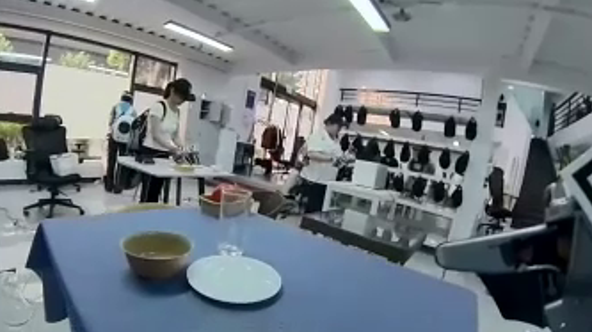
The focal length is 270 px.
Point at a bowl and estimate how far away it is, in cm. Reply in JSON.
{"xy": [155, 265], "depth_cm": 37.2}
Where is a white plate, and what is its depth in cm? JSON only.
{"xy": [233, 281], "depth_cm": 41.6}
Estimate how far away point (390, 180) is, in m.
3.416
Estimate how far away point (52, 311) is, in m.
0.537
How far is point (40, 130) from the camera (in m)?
2.460
